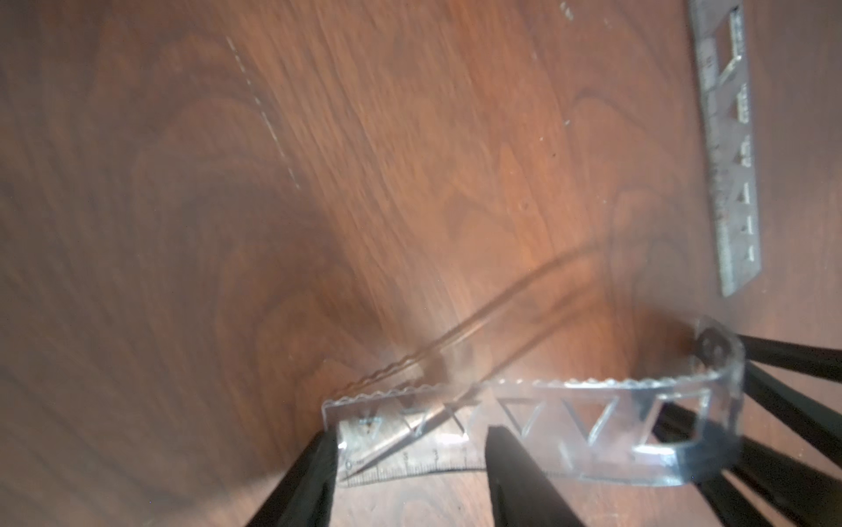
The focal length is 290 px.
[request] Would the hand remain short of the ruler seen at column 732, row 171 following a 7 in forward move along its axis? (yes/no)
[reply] no
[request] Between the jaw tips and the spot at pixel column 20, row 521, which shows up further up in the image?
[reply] In the image, the jaw tips appear further up.
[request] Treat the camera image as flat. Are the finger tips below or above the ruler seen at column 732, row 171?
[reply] In the camera image, the finger tips are below the ruler seen at column 732, row 171.
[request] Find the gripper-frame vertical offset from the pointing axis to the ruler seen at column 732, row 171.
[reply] The gripper should go 6.3 cm up.
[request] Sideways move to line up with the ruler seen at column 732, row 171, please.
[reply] Approximately 15.0 cm to the right.
